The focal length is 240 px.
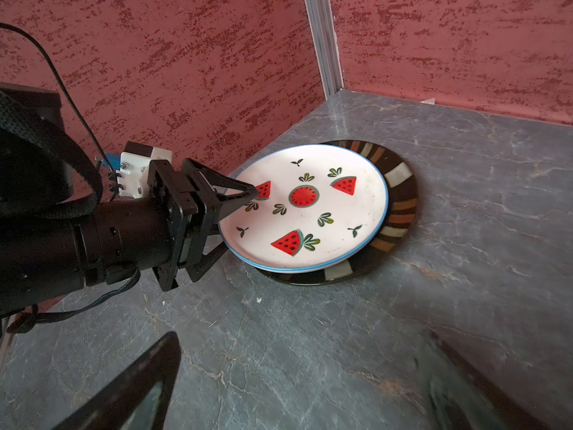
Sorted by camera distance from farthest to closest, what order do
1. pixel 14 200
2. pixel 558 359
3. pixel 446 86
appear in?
pixel 446 86
pixel 558 359
pixel 14 200

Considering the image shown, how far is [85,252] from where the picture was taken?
16.3 centimetres

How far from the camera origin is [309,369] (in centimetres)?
21.1

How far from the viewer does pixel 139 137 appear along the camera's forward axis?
40.8 centimetres

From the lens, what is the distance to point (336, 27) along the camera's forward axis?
1.592 ft

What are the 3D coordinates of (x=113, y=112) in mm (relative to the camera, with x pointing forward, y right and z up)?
(375, -265, 148)

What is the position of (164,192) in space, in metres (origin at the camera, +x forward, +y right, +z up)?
(0.197, -0.097, 0.017)

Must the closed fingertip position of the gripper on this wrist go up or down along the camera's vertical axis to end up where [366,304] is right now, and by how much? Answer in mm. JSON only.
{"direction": "down", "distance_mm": 31}

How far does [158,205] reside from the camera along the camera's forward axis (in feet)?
0.666

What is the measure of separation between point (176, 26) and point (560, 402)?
0.562 m

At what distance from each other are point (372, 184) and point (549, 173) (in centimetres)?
18.1

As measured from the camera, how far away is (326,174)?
32.7 centimetres

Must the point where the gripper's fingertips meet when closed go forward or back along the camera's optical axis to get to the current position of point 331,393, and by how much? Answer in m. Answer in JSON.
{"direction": "forward", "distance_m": 0.099}

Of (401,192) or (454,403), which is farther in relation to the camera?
(401,192)

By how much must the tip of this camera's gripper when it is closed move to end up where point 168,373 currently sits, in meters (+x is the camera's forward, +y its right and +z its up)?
(-0.004, -0.045, -0.006)

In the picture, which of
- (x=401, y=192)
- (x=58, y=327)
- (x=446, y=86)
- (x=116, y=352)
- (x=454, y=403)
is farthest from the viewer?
(x=446, y=86)

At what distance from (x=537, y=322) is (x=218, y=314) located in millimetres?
286

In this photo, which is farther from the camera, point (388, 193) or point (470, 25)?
point (470, 25)

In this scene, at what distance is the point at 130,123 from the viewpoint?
394mm

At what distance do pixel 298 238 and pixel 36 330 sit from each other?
1.344 feet

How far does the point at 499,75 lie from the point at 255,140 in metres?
0.420

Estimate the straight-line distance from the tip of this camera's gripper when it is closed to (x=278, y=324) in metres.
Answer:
0.160

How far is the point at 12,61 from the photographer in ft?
0.988

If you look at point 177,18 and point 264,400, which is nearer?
point 264,400

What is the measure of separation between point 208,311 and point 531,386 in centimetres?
28.4

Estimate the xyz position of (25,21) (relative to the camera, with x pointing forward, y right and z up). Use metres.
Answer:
(0.294, -0.312, 0.217)

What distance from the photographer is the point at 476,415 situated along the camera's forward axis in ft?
0.198
